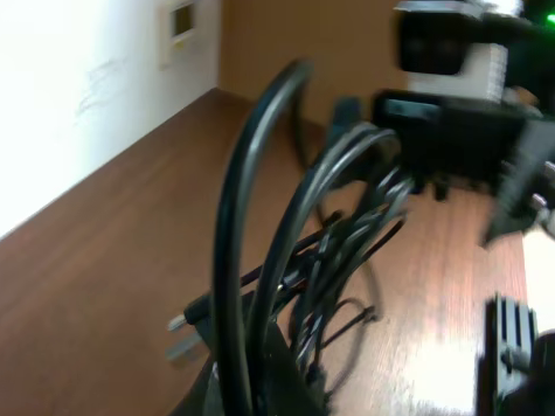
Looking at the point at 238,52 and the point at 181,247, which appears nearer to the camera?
the point at 181,247

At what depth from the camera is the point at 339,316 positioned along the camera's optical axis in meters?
0.574

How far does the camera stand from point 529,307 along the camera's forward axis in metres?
0.641

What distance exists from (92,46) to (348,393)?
2.141ft

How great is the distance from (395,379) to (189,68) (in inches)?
30.21

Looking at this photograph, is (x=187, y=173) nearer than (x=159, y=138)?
Yes

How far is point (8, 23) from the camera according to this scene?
470 millimetres

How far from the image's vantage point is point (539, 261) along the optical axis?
6.425 ft

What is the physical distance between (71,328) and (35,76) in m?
0.365

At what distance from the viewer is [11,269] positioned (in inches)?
21.36

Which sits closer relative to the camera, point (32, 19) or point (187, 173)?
point (32, 19)

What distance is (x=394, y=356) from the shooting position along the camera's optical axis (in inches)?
21.29

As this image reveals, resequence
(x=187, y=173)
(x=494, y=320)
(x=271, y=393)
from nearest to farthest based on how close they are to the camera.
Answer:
(x=271, y=393)
(x=494, y=320)
(x=187, y=173)

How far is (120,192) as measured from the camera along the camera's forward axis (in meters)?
0.694

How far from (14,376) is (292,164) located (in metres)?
0.611

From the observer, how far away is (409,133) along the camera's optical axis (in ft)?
0.870

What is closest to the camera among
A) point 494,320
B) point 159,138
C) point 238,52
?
point 494,320

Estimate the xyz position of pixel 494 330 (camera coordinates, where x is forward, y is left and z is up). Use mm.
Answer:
(585, -327, -184)

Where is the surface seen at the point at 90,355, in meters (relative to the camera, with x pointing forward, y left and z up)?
(0.472, 0.240, -0.189)

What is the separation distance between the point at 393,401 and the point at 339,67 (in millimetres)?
692

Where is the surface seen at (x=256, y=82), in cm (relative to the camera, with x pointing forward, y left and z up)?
(99.1, 5.6, 32.9)

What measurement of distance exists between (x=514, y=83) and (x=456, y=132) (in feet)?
0.228

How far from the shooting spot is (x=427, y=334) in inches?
22.63
